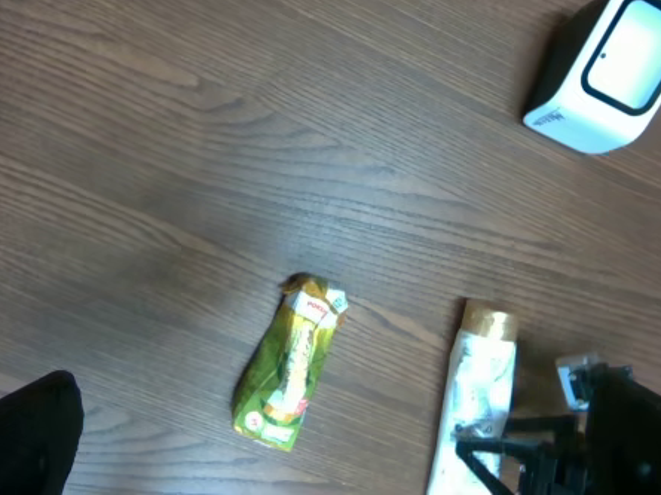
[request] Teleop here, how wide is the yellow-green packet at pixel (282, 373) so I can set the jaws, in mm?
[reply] My estimate is 54 millimetres.
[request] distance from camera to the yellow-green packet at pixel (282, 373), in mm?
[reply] Somewhere near 379 millimetres.
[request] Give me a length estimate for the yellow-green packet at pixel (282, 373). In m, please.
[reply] 0.136 metres or so.
